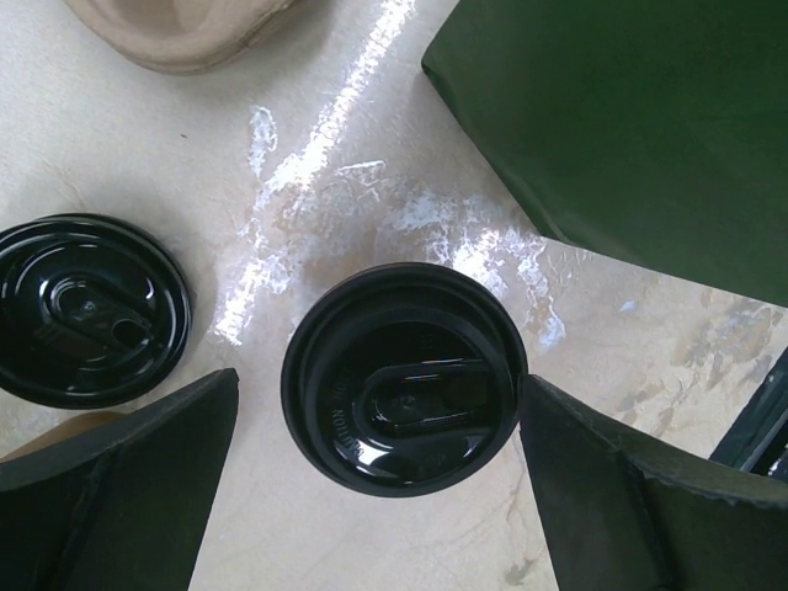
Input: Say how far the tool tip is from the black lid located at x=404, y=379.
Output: Roughly 1.0cm
